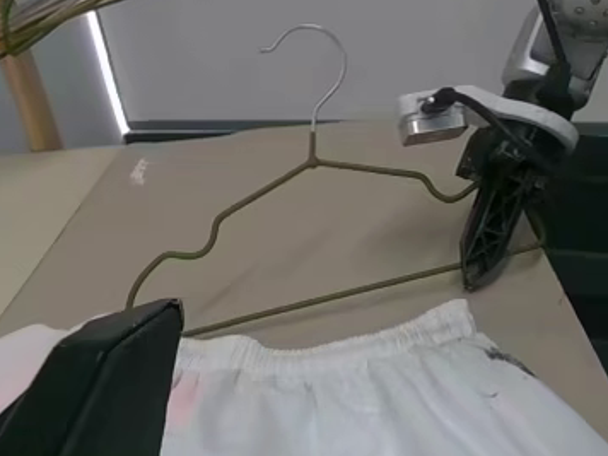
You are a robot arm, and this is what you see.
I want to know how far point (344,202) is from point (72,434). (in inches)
About 19.6 in
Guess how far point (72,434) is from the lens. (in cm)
About 6.5 cm
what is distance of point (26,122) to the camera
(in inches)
About 31.2 in
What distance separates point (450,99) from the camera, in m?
About 0.433 m
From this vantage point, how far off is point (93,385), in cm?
About 7.2 cm
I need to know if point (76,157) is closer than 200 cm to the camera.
Yes
